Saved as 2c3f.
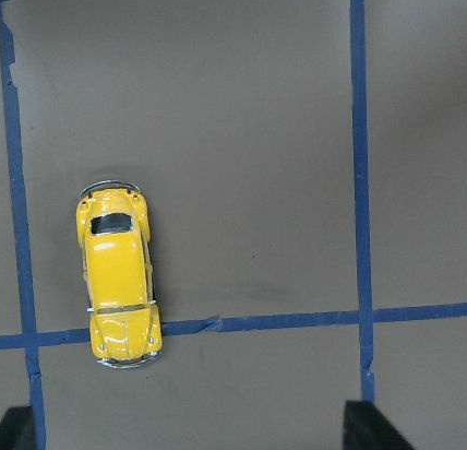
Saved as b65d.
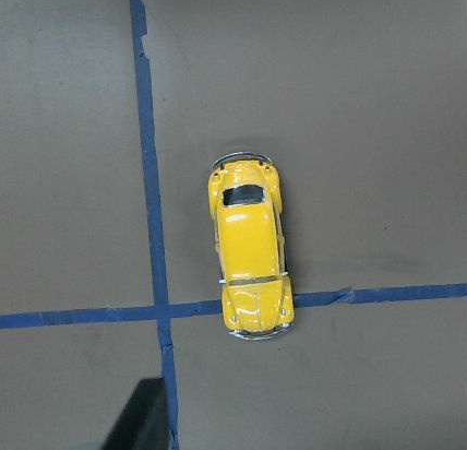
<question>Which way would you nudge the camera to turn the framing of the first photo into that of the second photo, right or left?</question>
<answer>Left.</answer>
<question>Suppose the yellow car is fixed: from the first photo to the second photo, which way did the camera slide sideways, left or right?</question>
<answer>Left.</answer>
